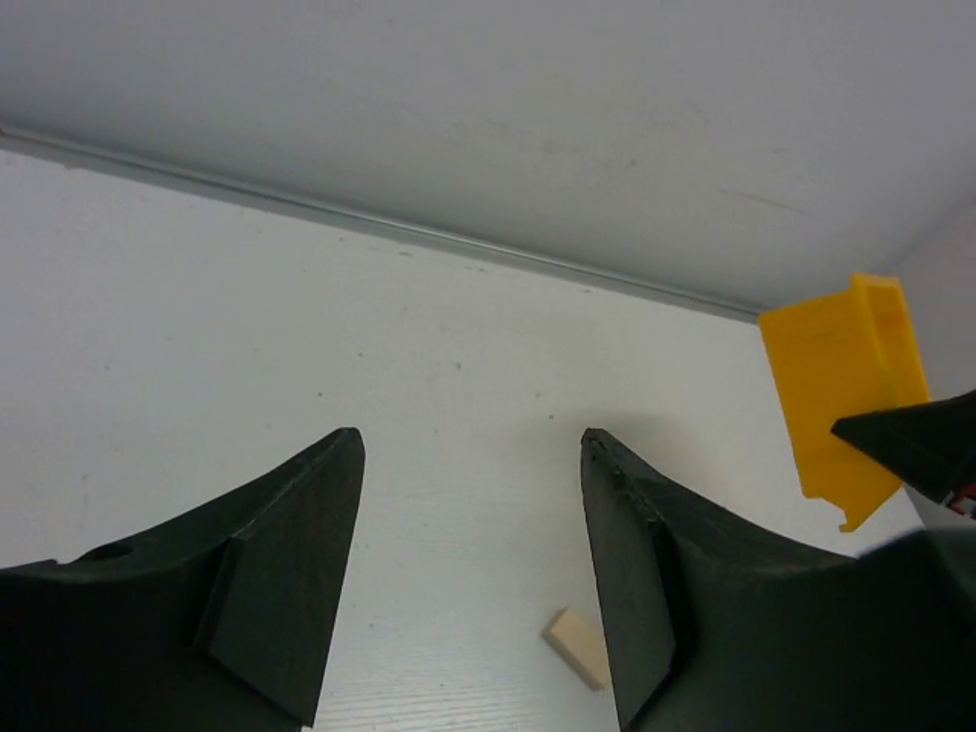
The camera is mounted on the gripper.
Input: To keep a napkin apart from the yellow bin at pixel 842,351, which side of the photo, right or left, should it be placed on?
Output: left
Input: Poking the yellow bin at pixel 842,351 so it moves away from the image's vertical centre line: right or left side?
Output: left
